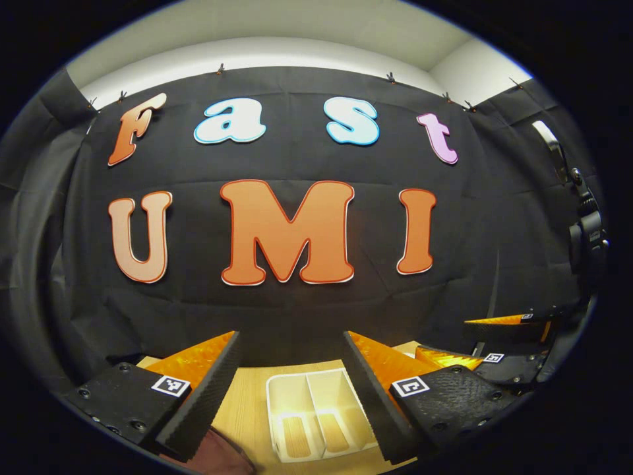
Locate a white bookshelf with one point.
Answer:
(308, 413)

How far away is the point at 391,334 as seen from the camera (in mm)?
666

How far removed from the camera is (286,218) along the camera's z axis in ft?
1.797

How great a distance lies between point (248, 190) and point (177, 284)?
1.210 feet

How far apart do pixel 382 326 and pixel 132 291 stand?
863 mm

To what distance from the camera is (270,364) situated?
0.589 meters

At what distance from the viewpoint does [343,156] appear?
60.7 cm

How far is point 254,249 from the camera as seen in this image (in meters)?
0.532

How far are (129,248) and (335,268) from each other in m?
0.646

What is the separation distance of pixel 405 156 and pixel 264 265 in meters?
0.609

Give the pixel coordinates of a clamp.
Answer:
(585,224)

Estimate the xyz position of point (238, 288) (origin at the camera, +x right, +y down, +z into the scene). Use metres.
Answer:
(-0.210, 0.159, 0.529)

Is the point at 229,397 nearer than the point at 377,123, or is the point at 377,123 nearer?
the point at 229,397

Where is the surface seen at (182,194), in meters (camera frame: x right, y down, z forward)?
(-0.374, -0.143, 0.501)

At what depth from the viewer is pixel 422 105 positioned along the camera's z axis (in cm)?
66.6

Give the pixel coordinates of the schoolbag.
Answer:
(219, 455)

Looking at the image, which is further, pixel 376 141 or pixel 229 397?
pixel 376 141

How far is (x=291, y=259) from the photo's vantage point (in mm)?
549

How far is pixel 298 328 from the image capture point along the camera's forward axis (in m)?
0.581
